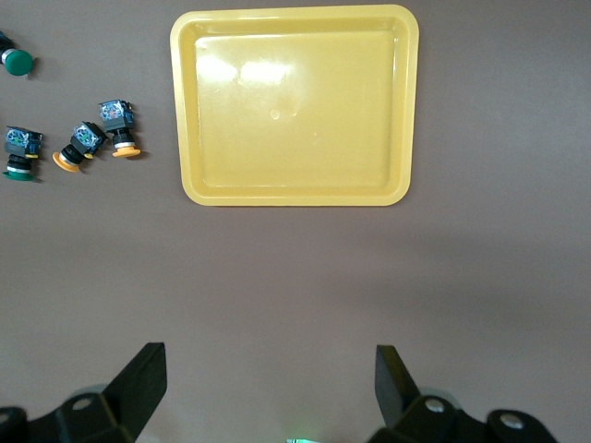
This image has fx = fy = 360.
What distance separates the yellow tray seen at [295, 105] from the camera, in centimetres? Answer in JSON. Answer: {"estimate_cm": 52.3}
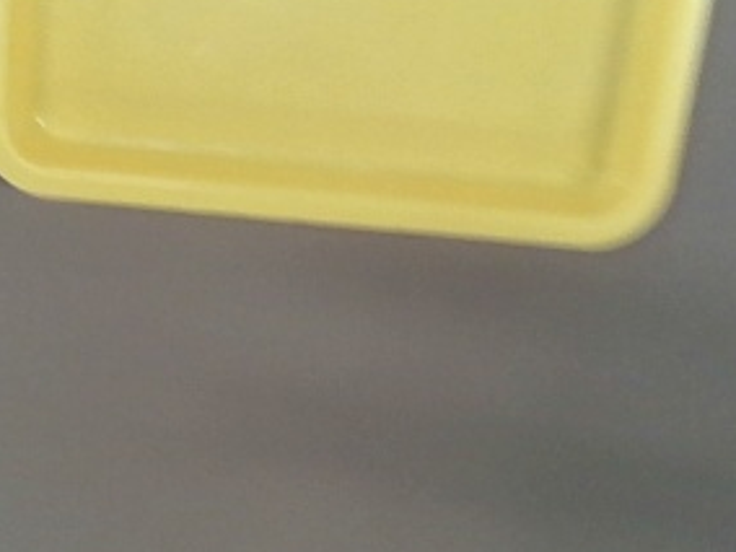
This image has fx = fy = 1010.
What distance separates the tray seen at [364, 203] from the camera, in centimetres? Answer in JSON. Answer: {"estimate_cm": 49.2}
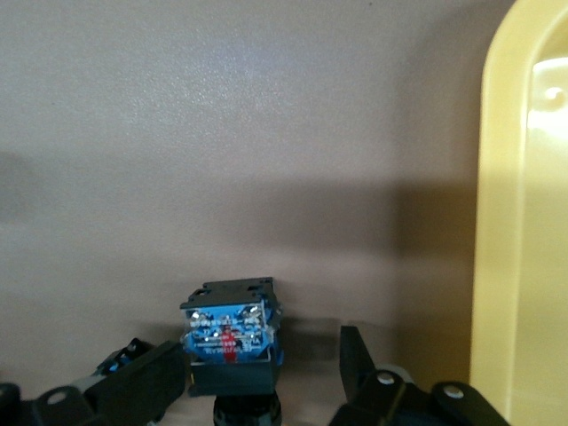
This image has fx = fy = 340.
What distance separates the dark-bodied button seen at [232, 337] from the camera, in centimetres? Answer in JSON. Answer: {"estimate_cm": 13.2}
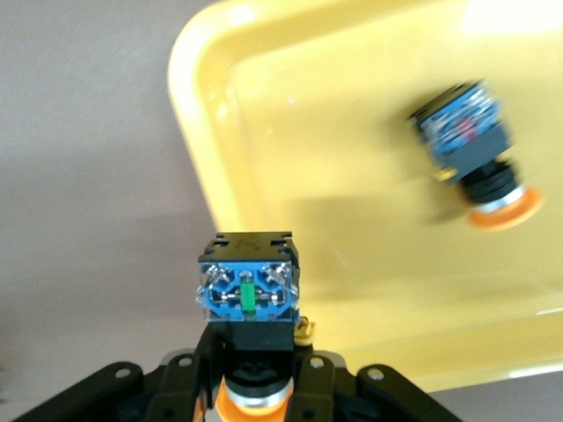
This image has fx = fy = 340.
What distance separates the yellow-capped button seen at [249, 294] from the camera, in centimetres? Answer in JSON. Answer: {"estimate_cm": 12.2}
